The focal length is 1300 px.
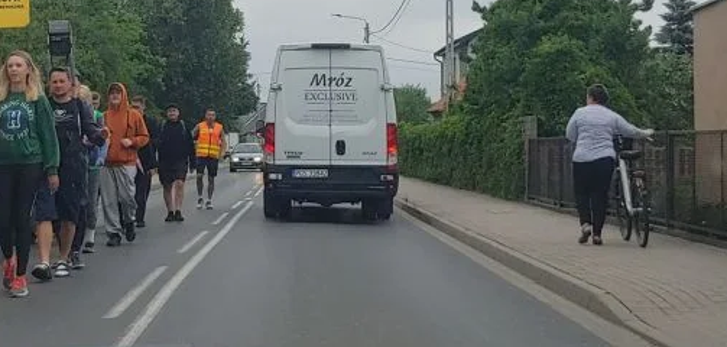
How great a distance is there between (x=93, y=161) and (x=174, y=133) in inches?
214

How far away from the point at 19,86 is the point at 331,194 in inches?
392

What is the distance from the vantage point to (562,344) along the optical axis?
813 cm

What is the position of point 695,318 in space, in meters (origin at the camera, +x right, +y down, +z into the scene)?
(2.12, 0.92, 8.74)

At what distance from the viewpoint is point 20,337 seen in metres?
7.95

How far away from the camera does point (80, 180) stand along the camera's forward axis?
11016 millimetres

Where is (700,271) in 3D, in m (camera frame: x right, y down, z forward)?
(2.79, 0.80, 11.33)

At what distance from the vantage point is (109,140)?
14.6 meters

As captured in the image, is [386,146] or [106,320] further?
[386,146]

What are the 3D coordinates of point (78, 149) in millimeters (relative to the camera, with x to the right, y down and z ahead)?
(-2430, -196, 10911)

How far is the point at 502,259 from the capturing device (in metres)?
13.7

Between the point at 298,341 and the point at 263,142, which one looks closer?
the point at 298,341

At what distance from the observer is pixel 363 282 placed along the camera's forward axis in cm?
1131

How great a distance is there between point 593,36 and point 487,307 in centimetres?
2056

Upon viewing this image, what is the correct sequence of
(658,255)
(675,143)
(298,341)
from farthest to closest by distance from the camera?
(675,143), (658,255), (298,341)

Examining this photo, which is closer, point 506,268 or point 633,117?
point 506,268

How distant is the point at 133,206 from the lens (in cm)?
1540

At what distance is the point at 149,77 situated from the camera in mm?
60764

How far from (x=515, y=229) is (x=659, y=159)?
83.1 inches

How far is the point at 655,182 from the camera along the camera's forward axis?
16276 mm

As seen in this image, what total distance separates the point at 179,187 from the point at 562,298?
9.49 metres

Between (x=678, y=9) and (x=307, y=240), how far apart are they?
176ft

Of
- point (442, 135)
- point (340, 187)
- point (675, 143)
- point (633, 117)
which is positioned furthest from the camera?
point (442, 135)
